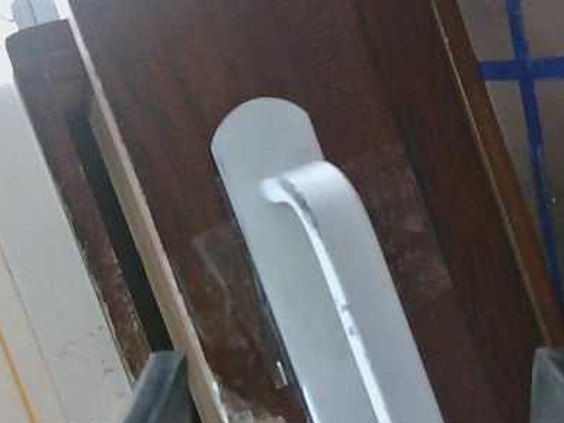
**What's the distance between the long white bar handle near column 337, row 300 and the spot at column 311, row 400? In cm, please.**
~4.1 cm

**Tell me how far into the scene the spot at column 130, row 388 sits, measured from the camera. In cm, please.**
~28.9 cm

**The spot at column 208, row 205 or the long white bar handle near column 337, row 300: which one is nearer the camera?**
the long white bar handle near column 337, row 300

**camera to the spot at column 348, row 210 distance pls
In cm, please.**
~16.0 cm

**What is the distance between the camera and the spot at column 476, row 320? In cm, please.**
~32.5 cm

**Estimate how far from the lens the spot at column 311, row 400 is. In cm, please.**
~18.6 cm

